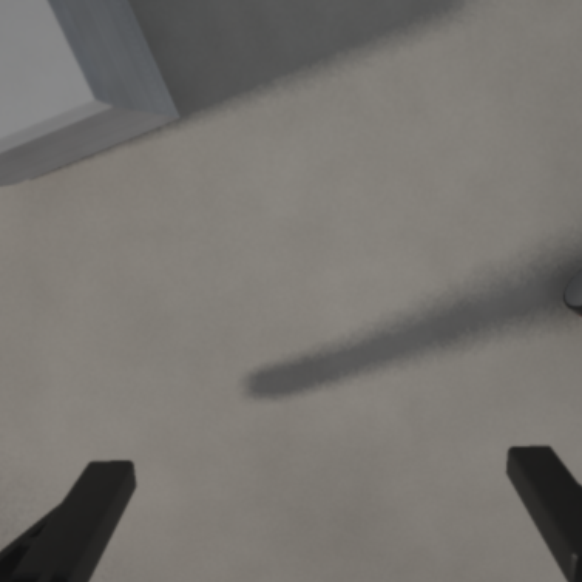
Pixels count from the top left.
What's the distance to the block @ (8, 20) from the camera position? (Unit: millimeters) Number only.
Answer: 68
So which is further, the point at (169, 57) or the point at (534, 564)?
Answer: point at (534, 564)
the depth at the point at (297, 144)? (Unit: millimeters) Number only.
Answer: 111
